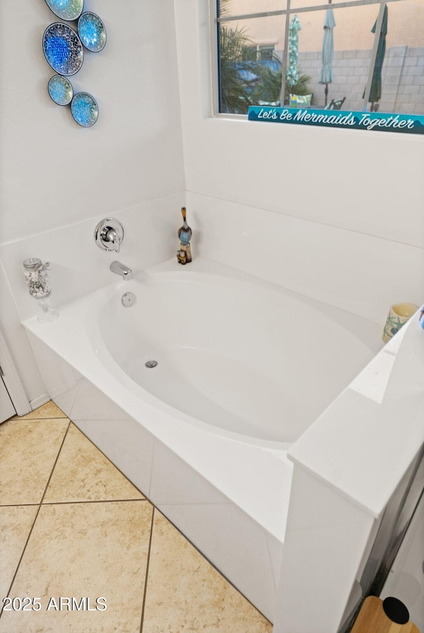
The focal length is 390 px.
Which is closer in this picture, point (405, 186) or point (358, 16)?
point (405, 186)

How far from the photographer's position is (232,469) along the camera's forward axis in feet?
3.48

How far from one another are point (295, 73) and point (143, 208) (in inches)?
58.6

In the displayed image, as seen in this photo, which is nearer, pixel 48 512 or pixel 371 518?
pixel 371 518

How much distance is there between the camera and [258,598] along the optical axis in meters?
1.16

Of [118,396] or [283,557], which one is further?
[118,396]

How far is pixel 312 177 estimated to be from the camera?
156cm

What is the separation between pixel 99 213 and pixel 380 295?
49.6 inches

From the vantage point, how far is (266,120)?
1.64m

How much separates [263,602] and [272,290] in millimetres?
1187

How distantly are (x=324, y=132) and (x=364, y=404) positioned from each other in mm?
1132

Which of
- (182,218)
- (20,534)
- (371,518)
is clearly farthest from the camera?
(182,218)

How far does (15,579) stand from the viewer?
129 cm

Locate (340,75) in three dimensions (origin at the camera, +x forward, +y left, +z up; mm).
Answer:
(2537, -831, 1553)

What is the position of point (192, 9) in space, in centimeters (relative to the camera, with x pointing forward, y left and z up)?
(166, 8, 130)

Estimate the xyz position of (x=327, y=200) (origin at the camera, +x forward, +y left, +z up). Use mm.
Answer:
(1556, -457, 460)

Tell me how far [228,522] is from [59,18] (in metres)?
1.75

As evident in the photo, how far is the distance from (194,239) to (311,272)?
733mm

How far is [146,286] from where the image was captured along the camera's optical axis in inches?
79.4

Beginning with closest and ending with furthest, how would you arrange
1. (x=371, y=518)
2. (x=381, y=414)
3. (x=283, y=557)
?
(x=371, y=518) → (x=381, y=414) → (x=283, y=557)

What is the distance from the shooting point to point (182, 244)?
2.09m

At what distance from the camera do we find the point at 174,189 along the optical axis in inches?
80.7

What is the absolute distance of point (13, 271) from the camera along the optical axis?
5.23 feet
